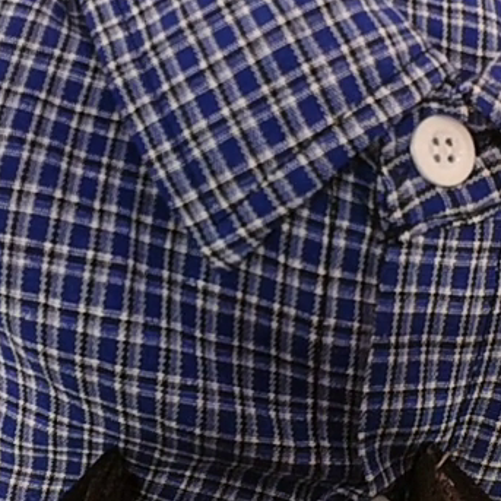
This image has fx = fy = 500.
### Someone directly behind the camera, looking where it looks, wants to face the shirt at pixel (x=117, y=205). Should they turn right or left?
left

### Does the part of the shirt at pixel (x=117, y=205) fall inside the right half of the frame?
no

